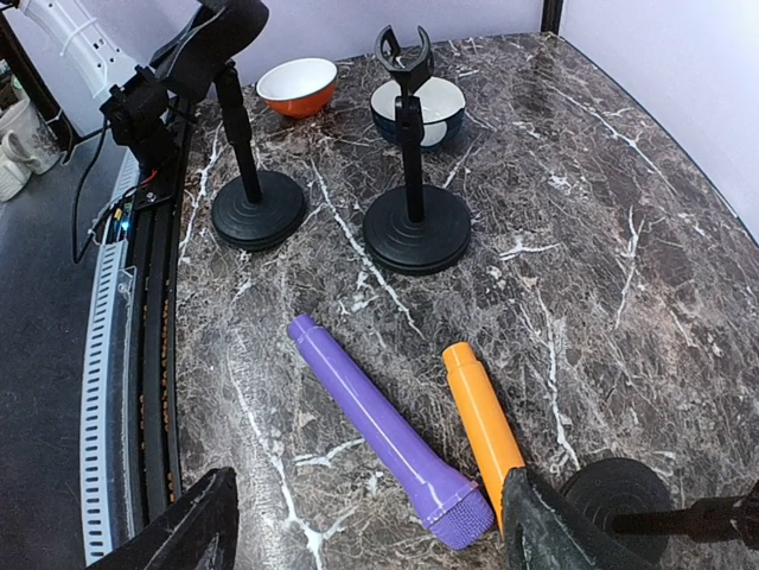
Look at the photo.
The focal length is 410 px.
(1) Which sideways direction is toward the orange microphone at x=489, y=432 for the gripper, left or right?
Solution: Right
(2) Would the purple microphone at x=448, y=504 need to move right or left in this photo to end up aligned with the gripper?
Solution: Left
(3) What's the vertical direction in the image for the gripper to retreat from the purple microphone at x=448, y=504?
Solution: Up
